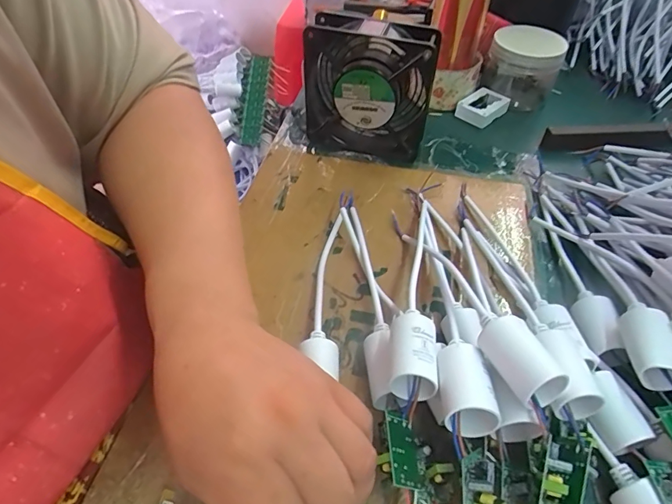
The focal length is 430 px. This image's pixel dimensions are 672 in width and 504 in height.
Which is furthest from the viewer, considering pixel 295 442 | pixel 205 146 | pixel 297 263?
pixel 297 263

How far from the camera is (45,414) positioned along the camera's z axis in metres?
0.220

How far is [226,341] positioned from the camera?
22.3cm

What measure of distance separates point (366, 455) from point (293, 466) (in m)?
0.039

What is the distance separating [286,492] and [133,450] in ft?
0.408

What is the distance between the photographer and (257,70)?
82.7cm

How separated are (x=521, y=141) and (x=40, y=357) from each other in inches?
18.18

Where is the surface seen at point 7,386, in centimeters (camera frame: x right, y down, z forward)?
(-15.5, 6.4, 21.0)

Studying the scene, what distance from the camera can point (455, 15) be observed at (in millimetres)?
464

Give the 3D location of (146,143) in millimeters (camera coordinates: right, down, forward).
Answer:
(-128, -74, 297)

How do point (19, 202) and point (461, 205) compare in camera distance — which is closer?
point (19, 202)

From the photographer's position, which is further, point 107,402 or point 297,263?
point 297,263

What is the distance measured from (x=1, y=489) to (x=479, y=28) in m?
0.560

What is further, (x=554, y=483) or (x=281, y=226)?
(x=281, y=226)

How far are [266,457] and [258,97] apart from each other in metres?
0.735

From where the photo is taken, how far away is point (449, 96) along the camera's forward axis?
504 millimetres

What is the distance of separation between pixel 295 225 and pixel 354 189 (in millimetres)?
70

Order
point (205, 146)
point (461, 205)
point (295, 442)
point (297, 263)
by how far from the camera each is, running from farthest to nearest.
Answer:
point (461, 205) > point (297, 263) > point (205, 146) > point (295, 442)

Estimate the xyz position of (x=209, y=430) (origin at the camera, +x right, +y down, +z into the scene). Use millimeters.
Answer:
(-55, 78, 192)

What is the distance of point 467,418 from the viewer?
226mm

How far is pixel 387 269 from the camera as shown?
0.356 metres

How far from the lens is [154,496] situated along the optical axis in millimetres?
244

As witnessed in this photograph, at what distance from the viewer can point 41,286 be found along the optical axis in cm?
21.5
